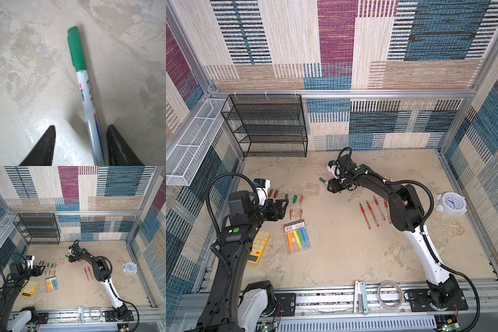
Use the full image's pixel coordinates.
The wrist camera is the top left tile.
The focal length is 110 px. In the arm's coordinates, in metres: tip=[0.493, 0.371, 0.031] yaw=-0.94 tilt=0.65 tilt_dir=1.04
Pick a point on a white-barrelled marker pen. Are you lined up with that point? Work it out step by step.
White-barrelled marker pen: at (86, 93)
Where the gripper would land if lowered vertically: (83, 127)
Gap right in the picture ≈ 0.005 m
Gap up in the picture ≈ 0.031 m
Picture right, in the arm's axes = (cos(yaw), sin(yaw)) = (cos(-0.94), sin(-0.94)) = (0.590, -0.808)
Picture up, in the arm's axes = (-sin(yaw), cos(yaw)) = (0.808, 0.590)
Move = gap right × picture right + gap up × picture up = 0.005 × (0.590, -0.808) + 0.031 × (0.808, 0.590) = (0.028, 0.014) m
New position = tip + move = (0.493, 0.371) + (0.028, 0.014) = (0.521, 0.385) m
Distance to move = √(0.028² + 0.014²) = 0.031 m
Lined up (within 0.02 m)? 0.031 ≥ 0.02, so no
